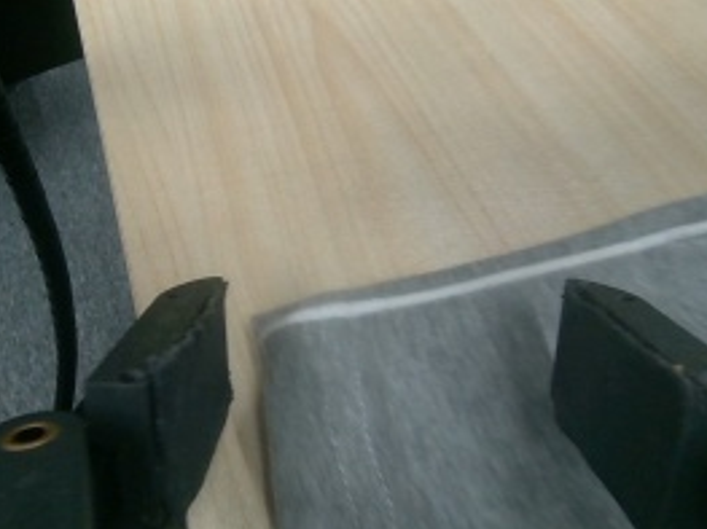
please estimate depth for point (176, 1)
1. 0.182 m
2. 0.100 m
1
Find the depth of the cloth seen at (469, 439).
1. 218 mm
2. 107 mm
2
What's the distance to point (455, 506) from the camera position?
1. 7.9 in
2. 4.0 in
2
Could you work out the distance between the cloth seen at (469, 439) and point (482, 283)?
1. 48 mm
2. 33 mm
2
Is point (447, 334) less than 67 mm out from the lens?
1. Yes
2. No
2
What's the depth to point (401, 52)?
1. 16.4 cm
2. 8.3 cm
1
